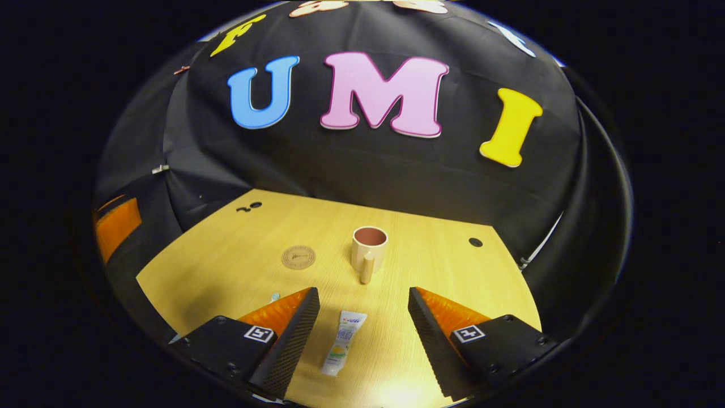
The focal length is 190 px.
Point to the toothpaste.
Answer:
(343,342)

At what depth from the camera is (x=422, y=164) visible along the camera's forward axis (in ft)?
1.767

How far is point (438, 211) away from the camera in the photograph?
2.112 ft

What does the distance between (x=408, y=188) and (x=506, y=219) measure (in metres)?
0.446

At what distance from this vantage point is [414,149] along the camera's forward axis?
51.0cm

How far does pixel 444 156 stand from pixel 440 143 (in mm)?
48

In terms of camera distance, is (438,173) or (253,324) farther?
(438,173)

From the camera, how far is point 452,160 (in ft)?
1.659

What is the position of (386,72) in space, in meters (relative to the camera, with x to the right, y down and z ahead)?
(0.065, -0.431, 0.369)

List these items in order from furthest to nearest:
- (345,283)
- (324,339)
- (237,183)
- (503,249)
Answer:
(237,183) > (503,249) > (345,283) > (324,339)

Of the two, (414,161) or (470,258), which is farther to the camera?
(414,161)

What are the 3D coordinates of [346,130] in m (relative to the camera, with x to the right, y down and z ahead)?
(-0.052, -0.271, 0.502)

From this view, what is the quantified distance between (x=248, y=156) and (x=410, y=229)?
0.716 metres

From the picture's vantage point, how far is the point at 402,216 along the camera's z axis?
2.220 ft

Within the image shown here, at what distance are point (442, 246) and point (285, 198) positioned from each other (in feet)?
2.158

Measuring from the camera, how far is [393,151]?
0.528 m

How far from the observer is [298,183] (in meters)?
0.689

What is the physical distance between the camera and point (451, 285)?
14.34 inches
